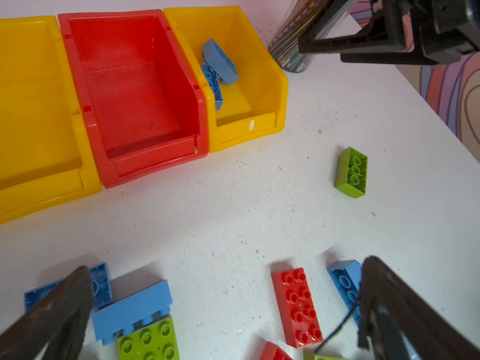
If someone wants the gripper to touch the blue brick at (x=117, y=318), which way, left or right, should they move it in the camera's view?
left

Would a gripper nudging the blue brick at (x=117, y=318) straight to the image's vertical midline push it right or left?
right

